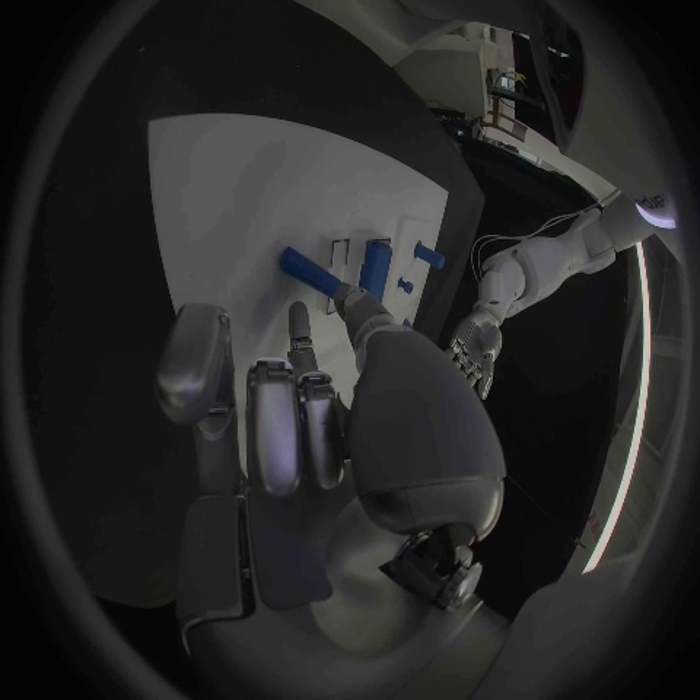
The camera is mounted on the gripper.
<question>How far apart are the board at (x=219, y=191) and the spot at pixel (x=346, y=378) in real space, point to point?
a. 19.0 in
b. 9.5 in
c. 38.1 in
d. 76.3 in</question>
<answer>b.</answer>
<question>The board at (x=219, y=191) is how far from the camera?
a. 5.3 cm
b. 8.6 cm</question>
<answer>b.</answer>
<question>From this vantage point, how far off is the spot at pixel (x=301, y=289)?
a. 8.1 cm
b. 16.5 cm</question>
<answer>b.</answer>
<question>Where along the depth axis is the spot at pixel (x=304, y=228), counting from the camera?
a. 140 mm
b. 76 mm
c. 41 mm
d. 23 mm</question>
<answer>a.</answer>
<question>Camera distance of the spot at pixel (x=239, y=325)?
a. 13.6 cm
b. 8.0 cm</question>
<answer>a.</answer>
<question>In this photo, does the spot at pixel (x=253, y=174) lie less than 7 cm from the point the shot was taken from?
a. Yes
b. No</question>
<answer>b.</answer>
